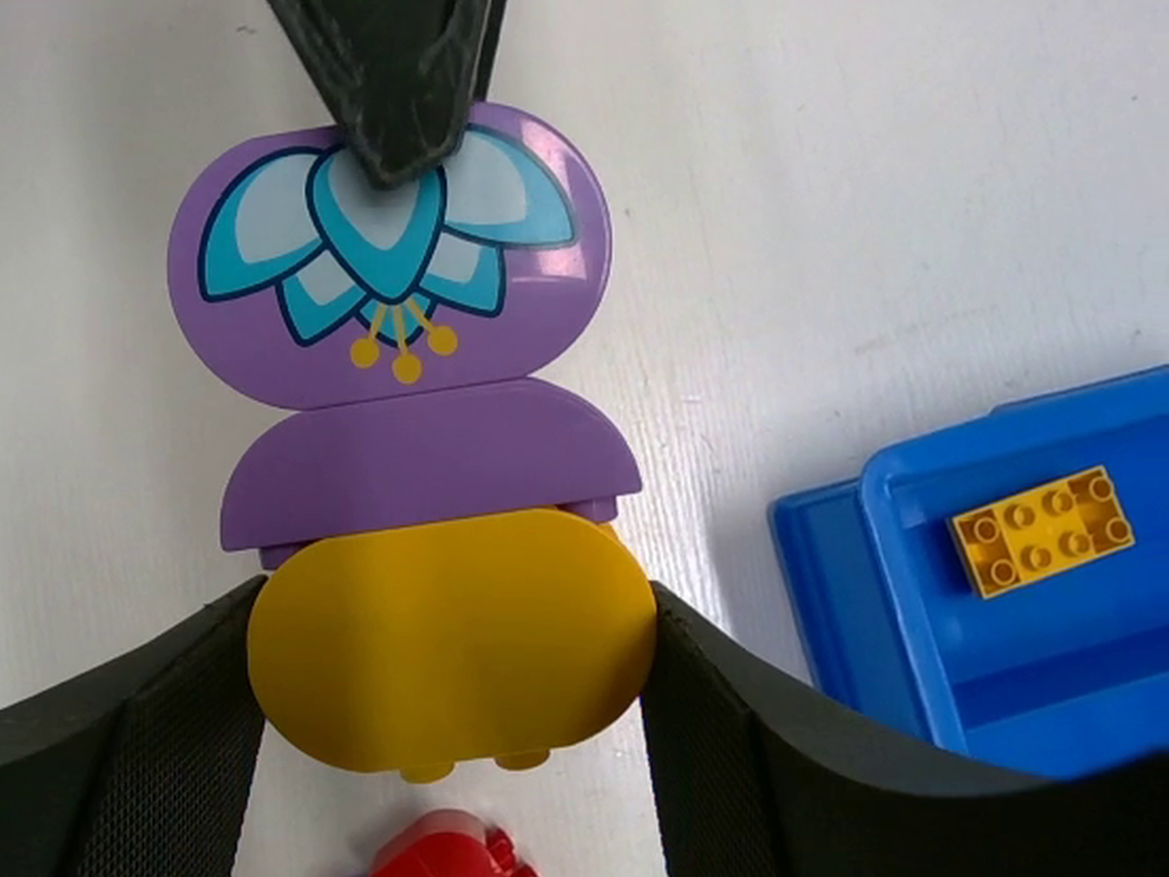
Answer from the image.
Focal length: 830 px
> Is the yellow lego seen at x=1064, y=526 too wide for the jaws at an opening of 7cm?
no
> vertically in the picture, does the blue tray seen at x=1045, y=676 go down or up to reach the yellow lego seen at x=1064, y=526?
up
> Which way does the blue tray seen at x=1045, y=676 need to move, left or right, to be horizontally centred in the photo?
left
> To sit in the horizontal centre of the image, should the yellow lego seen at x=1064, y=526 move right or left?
left
